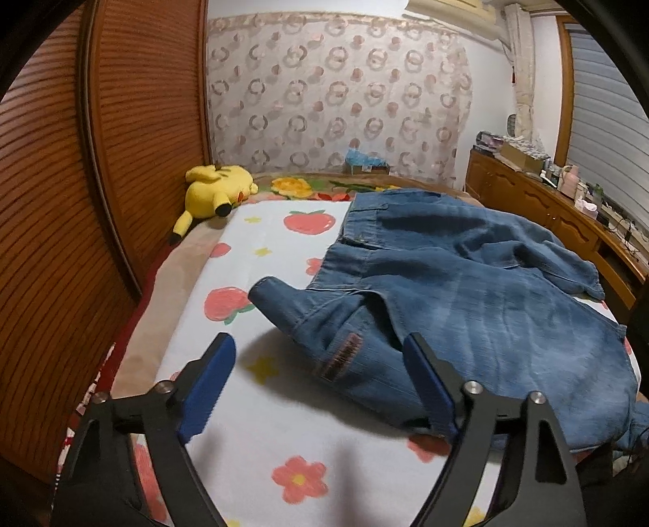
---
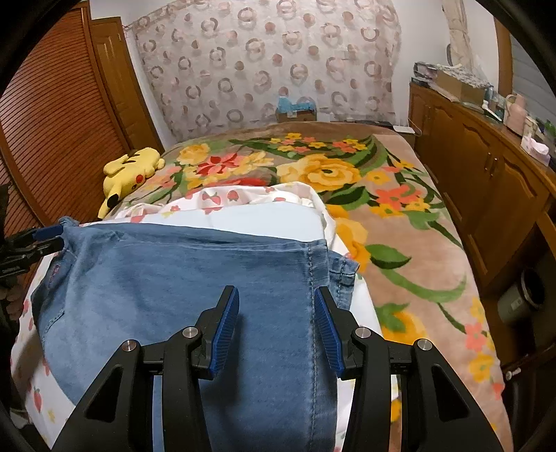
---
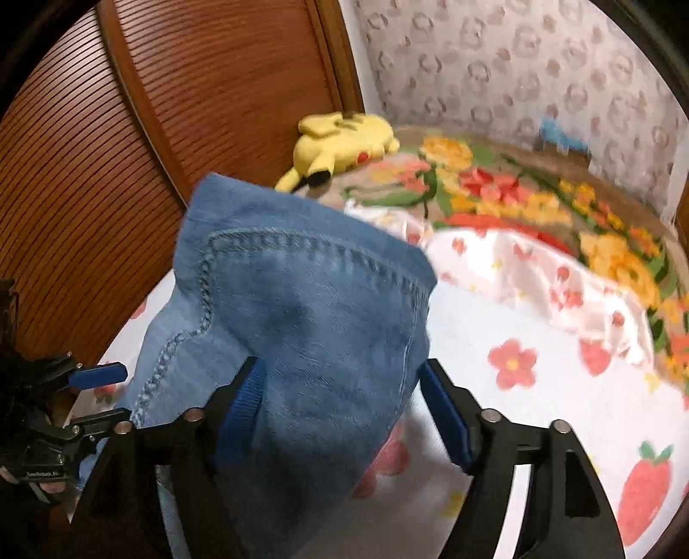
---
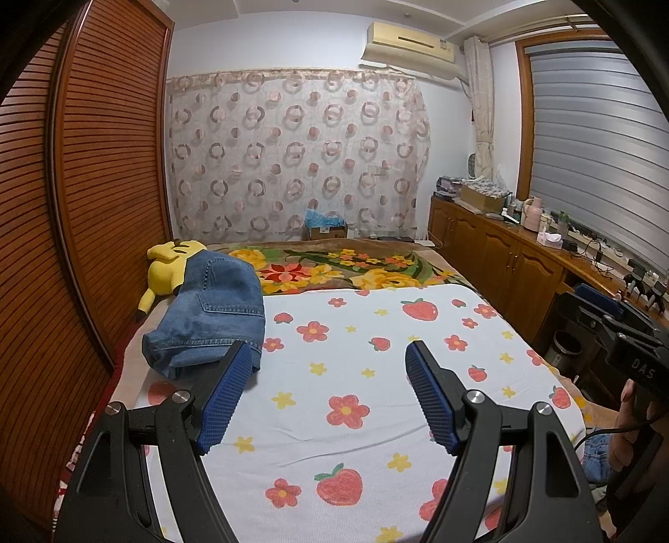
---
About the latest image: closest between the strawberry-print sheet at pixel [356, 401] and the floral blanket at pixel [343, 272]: The strawberry-print sheet.
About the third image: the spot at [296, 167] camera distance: 2 feet.
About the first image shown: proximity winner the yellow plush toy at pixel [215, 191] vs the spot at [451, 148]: The yellow plush toy at pixel [215, 191].
